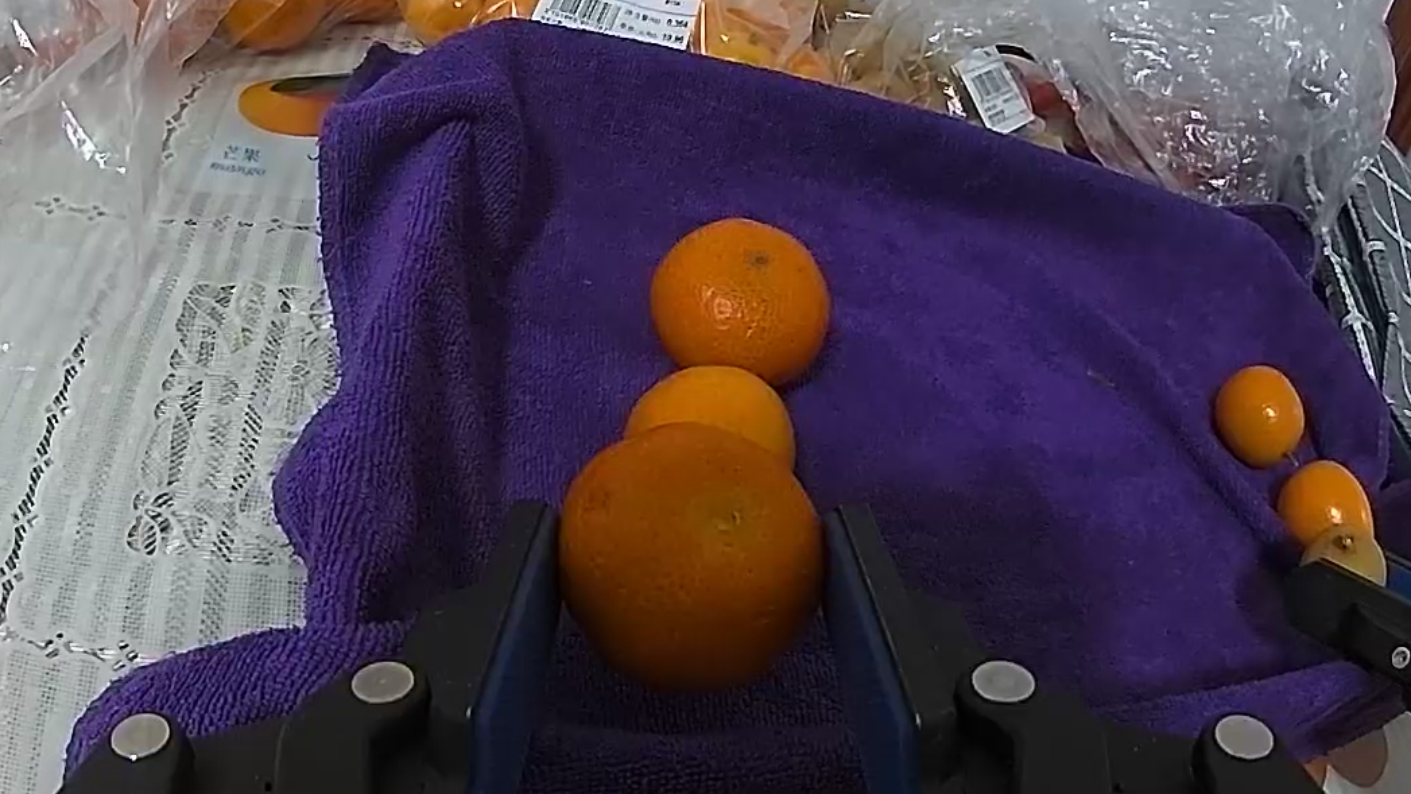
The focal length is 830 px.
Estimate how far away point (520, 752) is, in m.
0.080
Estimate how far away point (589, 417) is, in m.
0.180
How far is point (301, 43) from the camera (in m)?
0.264
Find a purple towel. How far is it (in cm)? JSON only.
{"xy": [1038, 318], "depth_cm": 25.5}
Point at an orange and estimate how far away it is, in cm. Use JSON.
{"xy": [693, 549], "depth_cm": 10.5}
